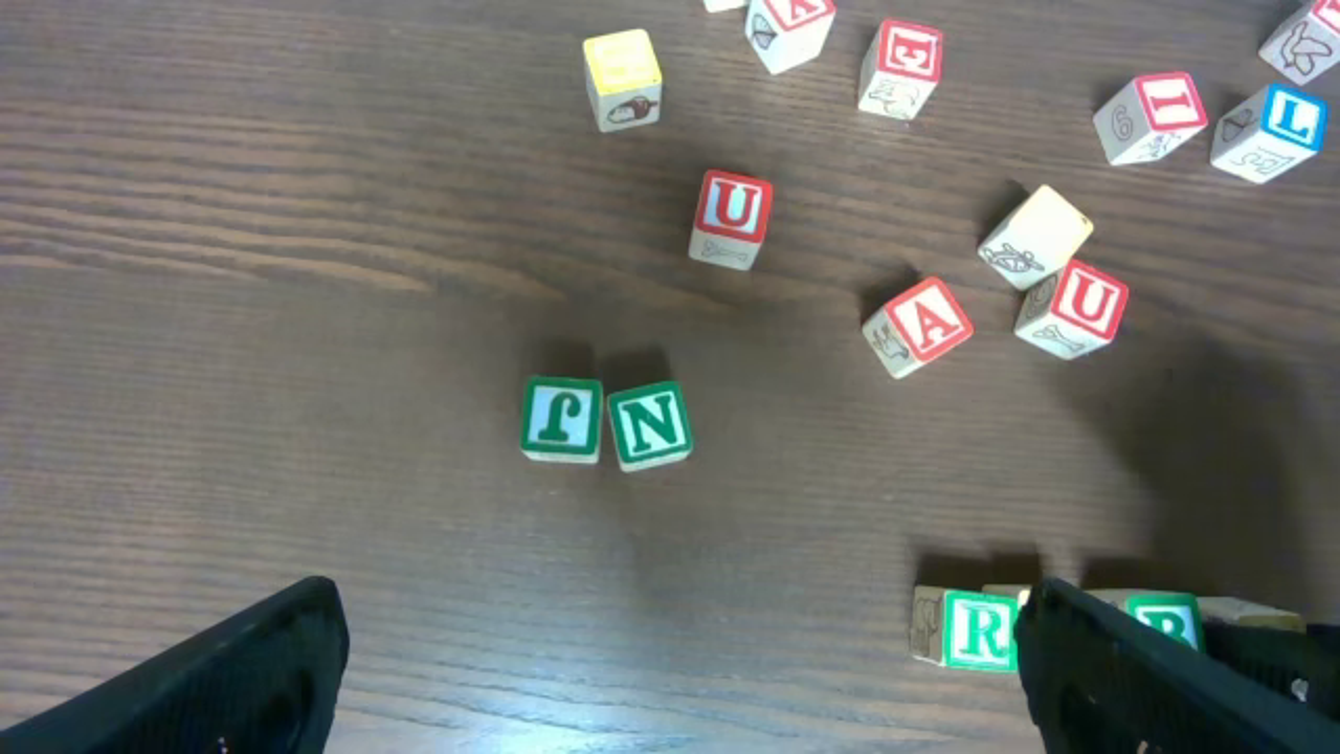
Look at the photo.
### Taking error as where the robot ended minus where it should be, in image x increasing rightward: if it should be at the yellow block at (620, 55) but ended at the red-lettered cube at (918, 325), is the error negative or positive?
Positive

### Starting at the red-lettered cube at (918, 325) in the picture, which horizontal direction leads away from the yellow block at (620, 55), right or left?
Right

